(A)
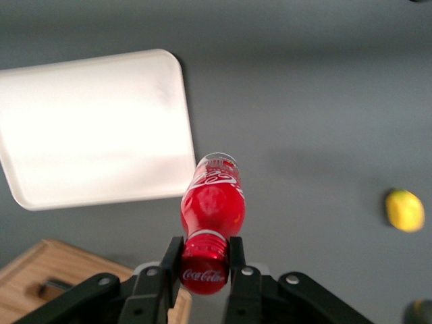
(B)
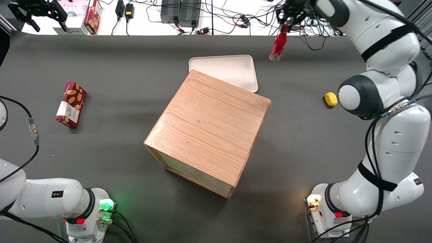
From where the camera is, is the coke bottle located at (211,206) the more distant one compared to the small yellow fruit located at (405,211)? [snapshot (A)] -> No.
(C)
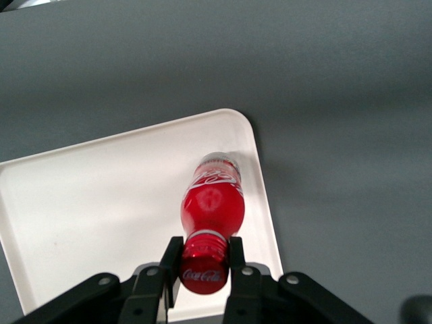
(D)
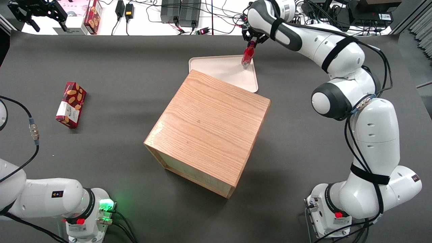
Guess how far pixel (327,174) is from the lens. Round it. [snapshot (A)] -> It's 50 cm away.
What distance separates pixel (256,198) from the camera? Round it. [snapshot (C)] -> 33 cm from the camera.
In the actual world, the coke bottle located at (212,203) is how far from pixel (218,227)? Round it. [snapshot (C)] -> Just about 2 cm.
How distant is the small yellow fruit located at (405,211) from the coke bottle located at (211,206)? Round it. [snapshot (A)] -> Close to 46 cm.
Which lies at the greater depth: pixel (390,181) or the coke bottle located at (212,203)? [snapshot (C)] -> The farther one is pixel (390,181).
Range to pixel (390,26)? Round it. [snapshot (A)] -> Around 43 cm.
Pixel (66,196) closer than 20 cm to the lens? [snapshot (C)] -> No.
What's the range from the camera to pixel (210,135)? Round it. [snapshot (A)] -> The camera is 49 cm from pixel (210,135).
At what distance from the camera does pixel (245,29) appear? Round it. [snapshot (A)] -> That's 44 cm.
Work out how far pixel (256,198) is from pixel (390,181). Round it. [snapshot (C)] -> Somewhere around 17 cm.
